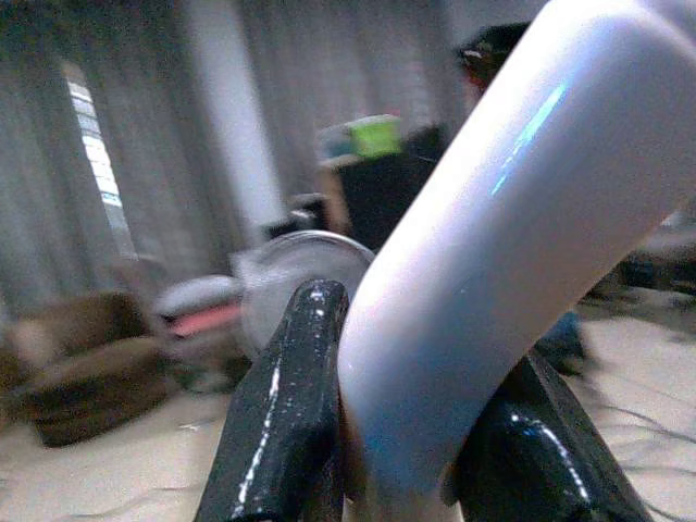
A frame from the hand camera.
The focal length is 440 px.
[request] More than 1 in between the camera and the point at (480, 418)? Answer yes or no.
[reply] yes
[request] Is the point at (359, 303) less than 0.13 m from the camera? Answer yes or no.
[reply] yes
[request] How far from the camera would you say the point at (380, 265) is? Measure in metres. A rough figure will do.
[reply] approx. 0.06 m
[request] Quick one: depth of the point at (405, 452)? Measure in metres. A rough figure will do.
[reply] approx. 0.06 m
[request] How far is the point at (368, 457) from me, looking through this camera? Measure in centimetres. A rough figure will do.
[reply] approx. 6 cm
